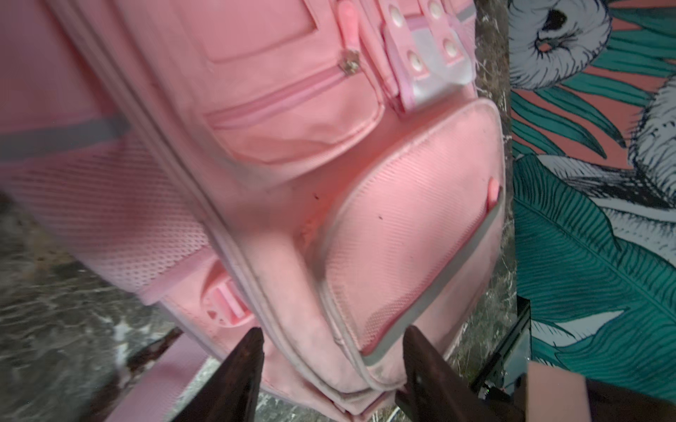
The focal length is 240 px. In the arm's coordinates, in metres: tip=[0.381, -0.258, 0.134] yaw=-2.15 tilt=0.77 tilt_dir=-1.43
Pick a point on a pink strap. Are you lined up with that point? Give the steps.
Pink strap: at (149, 400)
Spot straight below the gripper: (287, 308)
Error right in the image ≈ -0.058 m
Error up in the image ≈ -0.061 m
Image right, in the arm's axes = (cos(yaw), sin(yaw)) = (cos(-2.15), sin(-2.15)) = (-0.547, -0.837)
Image up, in the arm's axes = (-sin(yaw), cos(yaw)) = (0.837, -0.547)
Move = error right · image right + error up · image up = -0.058 · (-0.547, -0.837) + (-0.061) · (0.837, -0.547) = (-0.019, 0.082) m
New position = tip + move = (0.381, -0.258) + (-0.019, 0.082) = (0.362, -0.176) m
Length of the move = √((-0.019)² + 0.082²) = 0.084 m
Lined up (within 0.02 m)? 0.084 ≥ 0.02, so no
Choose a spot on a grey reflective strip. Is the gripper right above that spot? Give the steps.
Grey reflective strip: at (395, 331)
Spot straight below the gripper: (287, 308)
Error right in the image ≈ 0.068 m
Error up in the image ≈ -0.025 m
Image right, in the arm's axes = (cos(yaw), sin(yaw)) = (cos(-2.15), sin(-2.15)) = (-0.547, -0.837)
Image up, in the arm's axes = (-sin(yaw), cos(yaw)) = (0.837, -0.547)
Move = error right · image right + error up · image up = 0.068 · (-0.547, -0.837) + (-0.025) · (0.837, -0.547) = (-0.058, -0.043) m
New position = tip + move = (0.381, -0.258) + (-0.058, -0.043) = (0.323, -0.301) m
Length of the move = √((-0.058)² + (-0.043)²) = 0.072 m
Lined up (within 0.02 m)? 0.072 ≥ 0.02, so no
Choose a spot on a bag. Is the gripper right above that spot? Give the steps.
Bag: at (320, 90)
Spot straight below the gripper: (287, 308)
Error right in the image ≈ 0.016 m
Error up in the image ≈ 0.110 m
Image right, in the arm's axes = (cos(yaw), sin(yaw)) = (cos(-2.15), sin(-2.15)) = (-0.547, -0.837)
Image up, in the arm's axes = (-sin(yaw), cos(yaw)) = (0.837, -0.547)
Move = error right · image right + error up · image up = 0.016 · (-0.547, -0.837) + 0.110 · (0.837, -0.547) = (0.083, -0.074) m
New position = tip + move = (0.381, -0.258) + (0.083, -0.074) = (0.464, -0.332) m
Length of the move = √(0.083² + (-0.074)²) = 0.111 m
Lined up (within 0.02 m)? 0.111 ≥ 0.02, so no
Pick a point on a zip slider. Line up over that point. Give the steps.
Zip slider: at (348, 15)
Spot straight below the gripper: (287, 308)
Error right in the image ≈ 0.035 m
Error up in the image ≈ 0.156 m
Image right, in the arm's axes = (cos(yaw), sin(yaw)) = (cos(-2.15), sin(-2.15)) = (-0.547, -0.837)
Image up, in the arm's axes = (-sin(yaw), cos(yaw)) = (0.837, -0.547)
Move = error right · image right + error up · image up = 0.035 · (-0.547, -0.837) + 0.156 · (0.837, -0.547) = (0.111, -0.115) m
New position = tip + move = (0.381, -0.258) + (0.111, -0.115) = (0.492, -0.373) m
Length of the move = √(0.111² + (-0.115)²) = 0.160 m
Lined up before the move (within 0.02 m)? 0.160 ≥ 0.02, so no
